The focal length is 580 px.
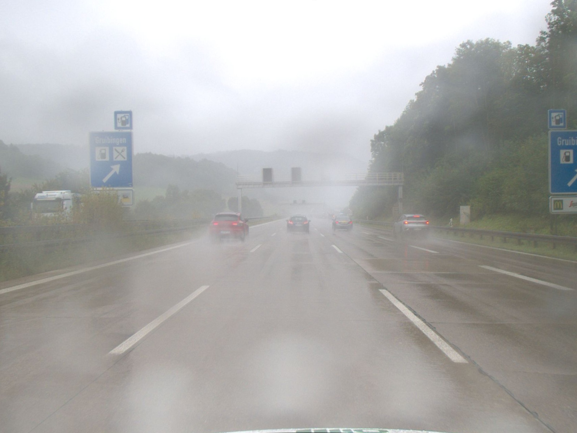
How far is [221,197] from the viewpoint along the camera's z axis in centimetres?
2797

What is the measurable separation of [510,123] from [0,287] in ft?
73.7

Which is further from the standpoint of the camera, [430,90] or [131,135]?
[430,90]

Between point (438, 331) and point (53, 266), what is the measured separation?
11673 mm

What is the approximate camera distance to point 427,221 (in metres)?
37.0

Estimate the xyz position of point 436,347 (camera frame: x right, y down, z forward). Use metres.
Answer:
(1.77, 1.49, 6.89)

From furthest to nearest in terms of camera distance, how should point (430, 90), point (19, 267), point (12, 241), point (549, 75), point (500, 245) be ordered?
point (430, 90), point (500, 245), point (549, 75), point (12, 241), point (19, 267)

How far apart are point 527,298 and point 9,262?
21975 millimetres

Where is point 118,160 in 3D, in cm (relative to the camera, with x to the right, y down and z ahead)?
(-782, -244, 2716)

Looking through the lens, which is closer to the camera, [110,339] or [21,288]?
[21,288]

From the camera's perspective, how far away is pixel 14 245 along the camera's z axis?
1532 cm

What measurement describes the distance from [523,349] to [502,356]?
47 centimetres

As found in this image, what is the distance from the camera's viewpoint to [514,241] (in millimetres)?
27183

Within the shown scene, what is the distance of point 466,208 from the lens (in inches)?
1964

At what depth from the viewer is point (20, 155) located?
2591 cm

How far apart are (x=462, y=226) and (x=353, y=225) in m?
11.6

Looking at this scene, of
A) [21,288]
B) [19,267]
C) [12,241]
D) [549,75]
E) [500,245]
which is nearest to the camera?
[21,288]

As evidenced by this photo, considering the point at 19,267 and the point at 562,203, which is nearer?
the point at 19,267

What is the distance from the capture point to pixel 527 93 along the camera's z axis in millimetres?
26620

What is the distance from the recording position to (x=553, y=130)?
26257 mm

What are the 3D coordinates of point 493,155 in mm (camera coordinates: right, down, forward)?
(9762, -2749, 27342)

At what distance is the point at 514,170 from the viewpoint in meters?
27.2

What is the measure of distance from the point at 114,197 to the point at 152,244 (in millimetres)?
2713
